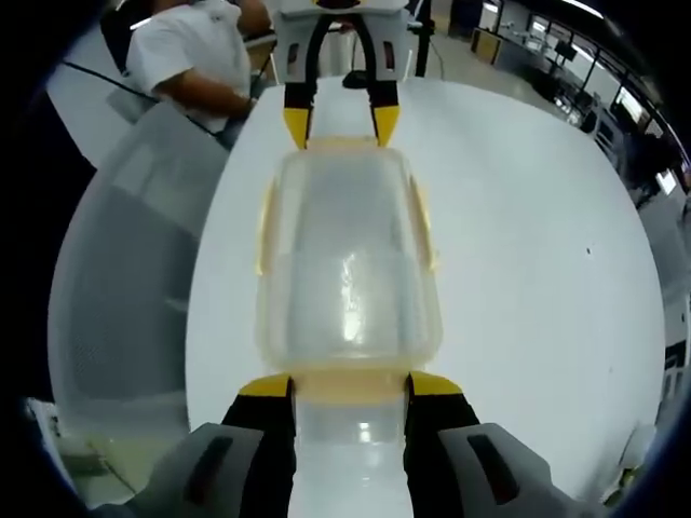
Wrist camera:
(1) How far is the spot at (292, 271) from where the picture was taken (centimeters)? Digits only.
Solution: 18.2
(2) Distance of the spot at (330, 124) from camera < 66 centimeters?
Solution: yes
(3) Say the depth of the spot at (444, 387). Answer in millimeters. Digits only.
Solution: 82
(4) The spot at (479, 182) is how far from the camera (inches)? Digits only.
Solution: 10.5
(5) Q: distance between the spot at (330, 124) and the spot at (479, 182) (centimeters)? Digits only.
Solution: 24.8
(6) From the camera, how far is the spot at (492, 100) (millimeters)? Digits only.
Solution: 379
